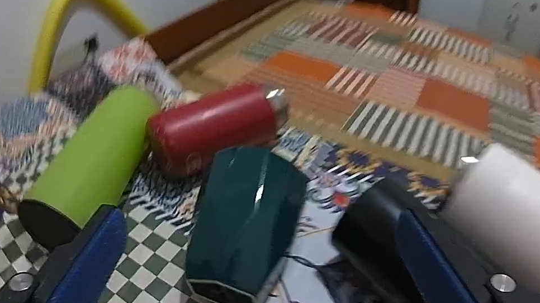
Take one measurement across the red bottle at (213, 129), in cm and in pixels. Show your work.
Actual size ≈ 12.9 cm
Opposite edges: (154, 151), (287, 102)
Apparent size = √((287 - 154)² + (151 - 102)²) = 142 px
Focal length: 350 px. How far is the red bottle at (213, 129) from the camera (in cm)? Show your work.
Depth = focal length · actual size / apparent size = 350 · 12.9 / 142 = 31.8 cm
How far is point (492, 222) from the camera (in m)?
0.170
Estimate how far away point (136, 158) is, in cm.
28.6
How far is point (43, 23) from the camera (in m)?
1.068
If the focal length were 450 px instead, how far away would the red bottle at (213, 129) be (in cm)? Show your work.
Depth = focal length · actual size / apparent size = 450 · 12.9 / 142 = 40.9 cm
